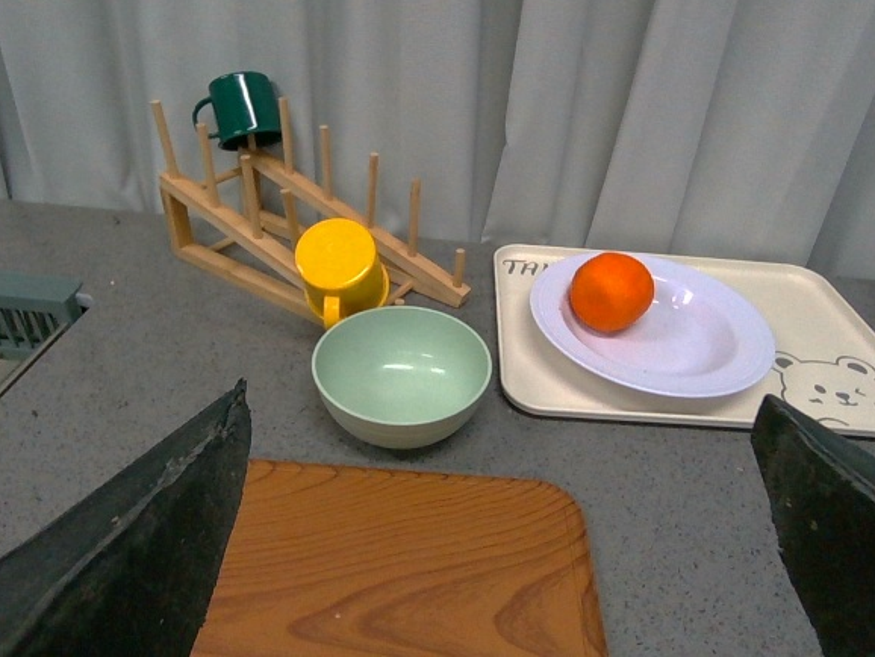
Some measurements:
The wooden board at (414, 557) appears at a camera distance of 37.5 cm.
A grasp on the yellow cup at (339, 268) requires a jaw opening of about 6.5 cm.
Measured across, the pale-green bowl at (400, 373) comes to 13.4 cm.
Looking through the camera, the pale-green bowl at (400, 373) is about 52.1 cm away.
